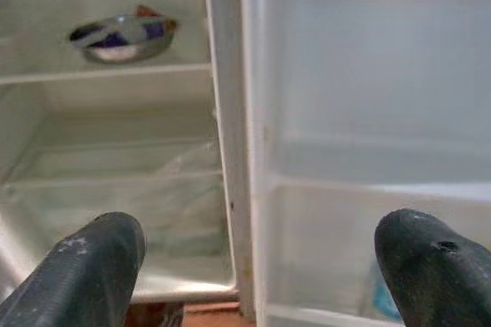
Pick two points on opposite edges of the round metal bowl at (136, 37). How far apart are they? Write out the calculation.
Physical size: about 14.4 cm
Endpoints: (76, 47), (175, 31)
Apparent size = sqrt((175 - 76)^2 + (47 - 31)^2) = 100 px
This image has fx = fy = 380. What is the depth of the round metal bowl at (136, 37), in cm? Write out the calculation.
Depth = focal length * physical size / apparent size = 380 * 14.4 / 100 = 54.7 cm
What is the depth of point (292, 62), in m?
0.35
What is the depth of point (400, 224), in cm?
9.5
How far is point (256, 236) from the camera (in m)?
0.45
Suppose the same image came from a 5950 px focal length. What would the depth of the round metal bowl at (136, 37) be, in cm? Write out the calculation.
Depth = focal length * physical size / apparent size = 5950 * 14.4 / 100 = 856.8 cm
